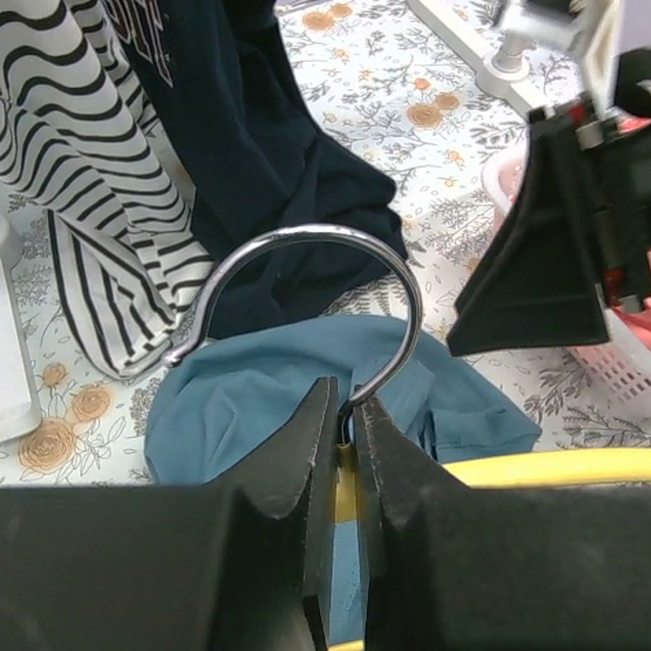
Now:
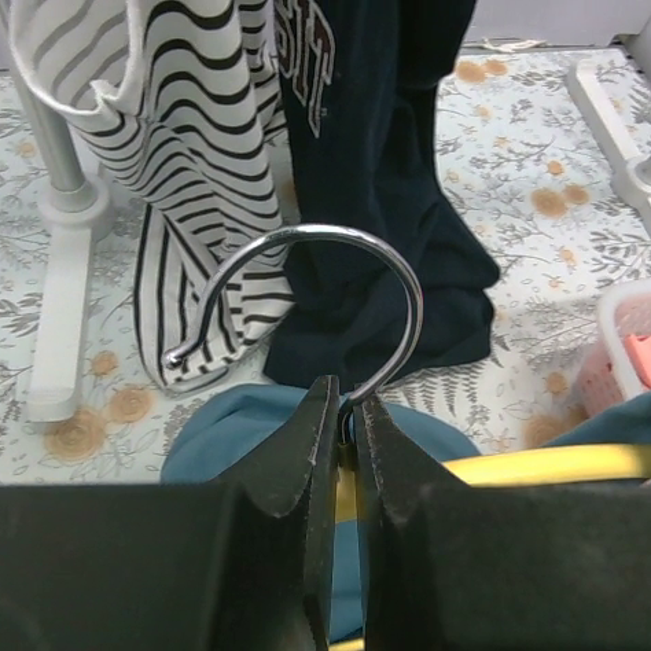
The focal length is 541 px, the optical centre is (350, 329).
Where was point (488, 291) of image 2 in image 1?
[392, 206]
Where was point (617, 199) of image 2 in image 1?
[485, 95]
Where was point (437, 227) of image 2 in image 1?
[324, 158]
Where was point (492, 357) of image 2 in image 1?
[412, 262]
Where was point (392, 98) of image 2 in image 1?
[229, 35]
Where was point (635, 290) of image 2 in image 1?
[510, 155]
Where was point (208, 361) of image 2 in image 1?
[150, 339]
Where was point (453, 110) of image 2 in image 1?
[313, 59]
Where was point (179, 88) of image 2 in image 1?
[23, 63]
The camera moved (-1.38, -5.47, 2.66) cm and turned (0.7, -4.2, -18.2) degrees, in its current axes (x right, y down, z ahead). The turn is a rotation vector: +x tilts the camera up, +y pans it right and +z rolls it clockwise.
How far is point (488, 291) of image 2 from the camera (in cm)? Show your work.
Match in image 1: (392, 206)
Lens distortion: small
Without the rotation = (392, 206) rotated by (-0.7, 4.2, 18.2) degrees = (467, 237)
Shift in y = 237 − 291 = -54 px
Pixels from centre = 237 − 329 = -92 px
Depth = (focal length × move down − pixels from centre × move ahead) / shift = (541 × (-5.47) − (-92) × 2.66) / (-54) = (-2959.27 − (-244.72)) / (-54) = -2714.55 / (-54) = 50.3 cm
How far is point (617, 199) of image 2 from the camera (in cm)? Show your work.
Match in image 1: (485, 95)
Lens distortion: small
Without the rotation = (485, 95) rotated by (-0.7, 4.2, 18.2) degrees = (594, 158)
Shift in y = 158 − 199 = -41 px
Pixels from centre = 158 − 329 = -171 px
Depth = (focal length × move down − pixels from centre × move ahead) / shift = (541 × (-5.47) − (-171) × 2.66) / (-41) = (-2959.27 − (-454.86)) / (-41) = -2504.41 / (-41) = 61.1 cm
